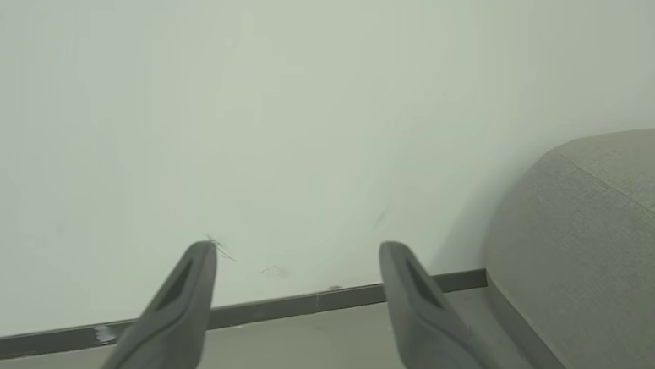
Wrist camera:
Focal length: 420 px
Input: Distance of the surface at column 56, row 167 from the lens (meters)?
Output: 0.466m
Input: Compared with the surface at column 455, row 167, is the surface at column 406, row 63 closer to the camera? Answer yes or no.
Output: yes
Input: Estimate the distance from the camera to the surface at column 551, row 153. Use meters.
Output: 0.561m
